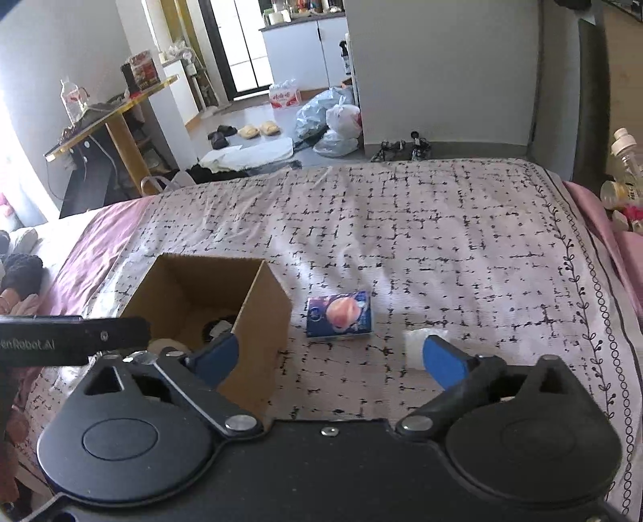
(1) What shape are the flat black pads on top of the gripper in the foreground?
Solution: They are round, like flat discs.
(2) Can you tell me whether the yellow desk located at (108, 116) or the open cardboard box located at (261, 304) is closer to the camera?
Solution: open cardboard box
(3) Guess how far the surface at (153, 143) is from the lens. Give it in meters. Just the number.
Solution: 1.43
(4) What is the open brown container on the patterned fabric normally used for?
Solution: Storing or shipping items
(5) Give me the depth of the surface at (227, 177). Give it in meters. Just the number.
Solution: 1.51
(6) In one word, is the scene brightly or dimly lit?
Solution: Brightly
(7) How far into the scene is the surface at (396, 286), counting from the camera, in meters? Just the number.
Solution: 0.36
